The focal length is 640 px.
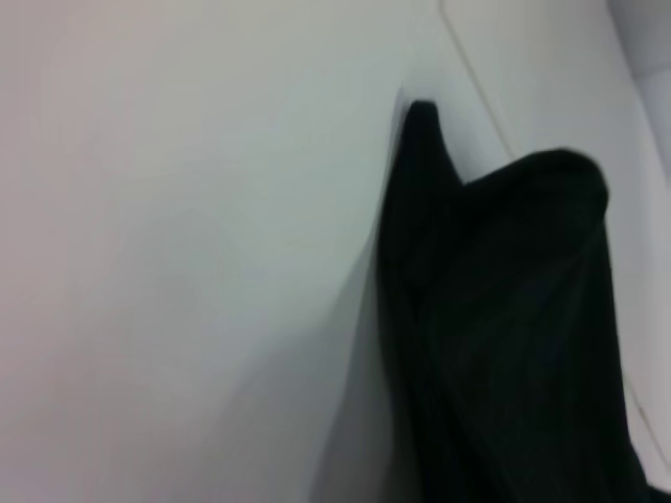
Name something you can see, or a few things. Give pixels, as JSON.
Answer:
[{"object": "shirt", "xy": [493, 347]}]

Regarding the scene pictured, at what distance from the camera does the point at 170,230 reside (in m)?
0.156

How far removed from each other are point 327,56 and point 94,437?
0.159 metres

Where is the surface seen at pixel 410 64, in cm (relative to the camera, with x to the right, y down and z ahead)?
(3.8, -8.8, 29.6)

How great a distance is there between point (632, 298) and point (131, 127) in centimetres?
58.7

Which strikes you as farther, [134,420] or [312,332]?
[312,332]

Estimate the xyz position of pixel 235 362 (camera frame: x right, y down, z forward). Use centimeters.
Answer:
(-2.4, 2.8, 16.6)

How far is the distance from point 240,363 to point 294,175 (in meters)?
0.066

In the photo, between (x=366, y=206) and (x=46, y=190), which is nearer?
(x=46, y=190)

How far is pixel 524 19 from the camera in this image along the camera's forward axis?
1.563 ft

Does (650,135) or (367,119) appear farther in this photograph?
(650,135)

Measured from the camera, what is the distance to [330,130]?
8.93 inches

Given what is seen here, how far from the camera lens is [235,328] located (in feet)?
0.553

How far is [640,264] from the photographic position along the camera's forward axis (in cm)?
69.4

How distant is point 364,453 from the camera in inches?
8.16

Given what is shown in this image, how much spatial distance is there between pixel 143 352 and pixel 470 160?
0.239 metres

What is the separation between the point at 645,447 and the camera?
54.3 centimetres

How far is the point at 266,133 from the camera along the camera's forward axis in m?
0.196
